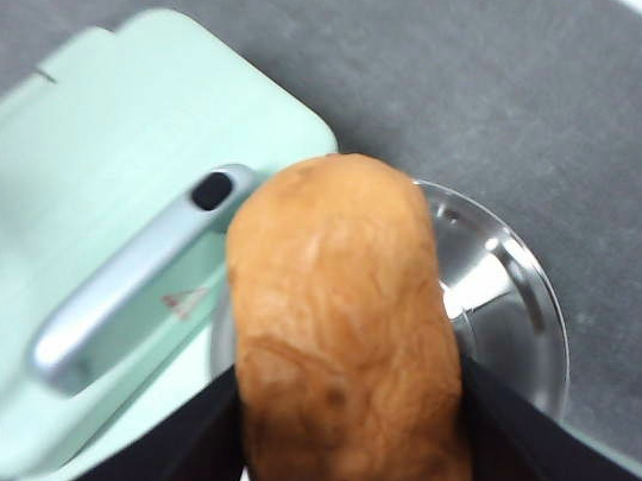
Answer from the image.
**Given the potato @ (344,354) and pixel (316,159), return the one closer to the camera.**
potato @ (344,354)

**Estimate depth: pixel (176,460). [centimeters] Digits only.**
8.1

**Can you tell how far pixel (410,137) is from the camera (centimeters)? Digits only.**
42.0

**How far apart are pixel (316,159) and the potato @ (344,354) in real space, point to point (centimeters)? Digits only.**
4.3

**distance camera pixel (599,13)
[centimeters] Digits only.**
46.4

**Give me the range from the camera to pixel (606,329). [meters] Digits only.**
0.372

